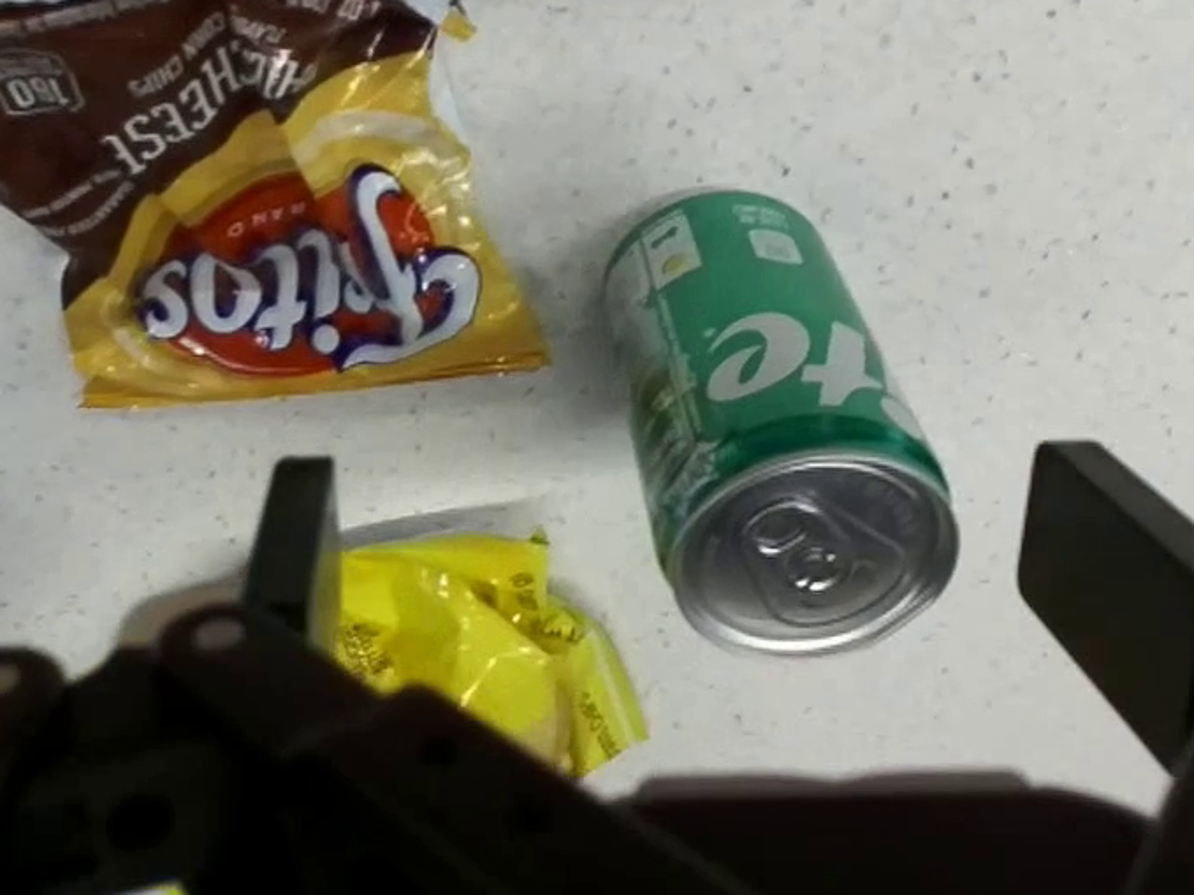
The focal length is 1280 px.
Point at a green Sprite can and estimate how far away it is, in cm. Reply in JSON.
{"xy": [800, 507], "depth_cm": 23.5}
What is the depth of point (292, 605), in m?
0.122
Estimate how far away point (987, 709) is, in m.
0.434
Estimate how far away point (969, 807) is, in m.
0.092
